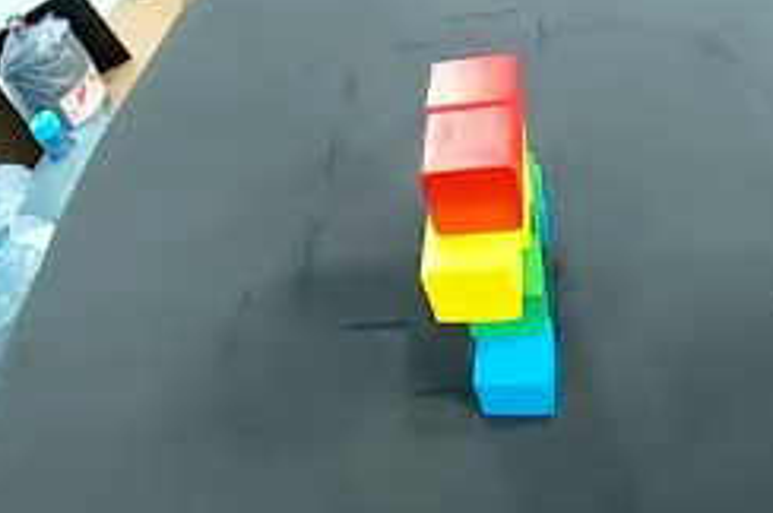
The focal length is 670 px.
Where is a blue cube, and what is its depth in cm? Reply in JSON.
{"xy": [514, 365], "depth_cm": 26.2}
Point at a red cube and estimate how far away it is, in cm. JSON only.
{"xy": [473, 169], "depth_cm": 19.9}
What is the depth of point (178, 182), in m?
0.41
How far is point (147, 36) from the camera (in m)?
2.06
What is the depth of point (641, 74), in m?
0.38
